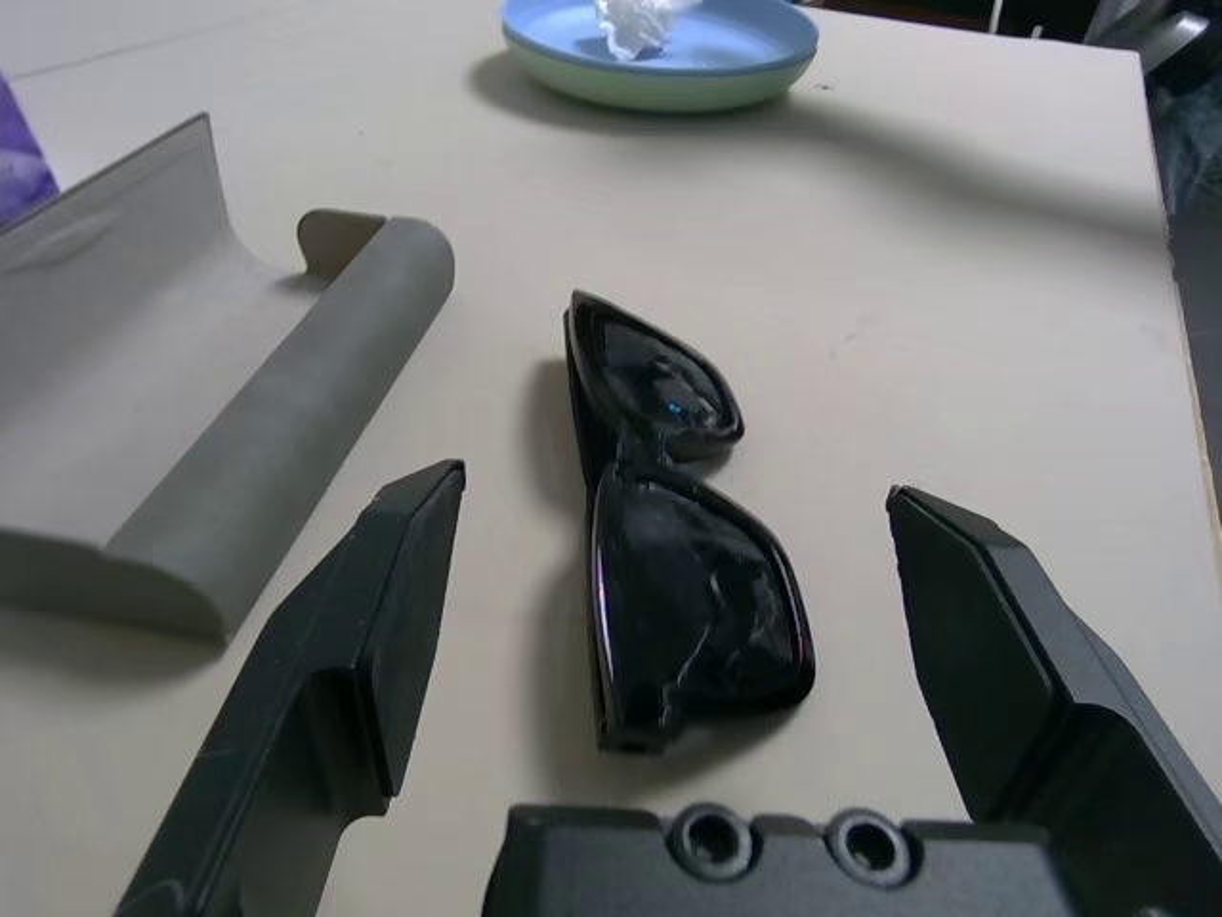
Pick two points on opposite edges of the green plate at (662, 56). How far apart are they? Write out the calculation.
True size ~ 17.2 cm
Edge pixels: (516, 56), (814, 56)
Apparent size = 814 - 516 = 298 px
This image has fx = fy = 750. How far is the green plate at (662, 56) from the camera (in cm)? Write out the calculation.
Depth = focal length * true size / apparent size = 750 * 17.2 / 298 = 43.3 cm
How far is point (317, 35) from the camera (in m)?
0.511
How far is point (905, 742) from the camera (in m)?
0.162
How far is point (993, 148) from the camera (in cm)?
40.2
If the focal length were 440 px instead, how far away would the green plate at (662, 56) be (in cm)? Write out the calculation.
Depth = focal length * true size / apparent size = 440 * 17.2 / 298 = 25.4 cm
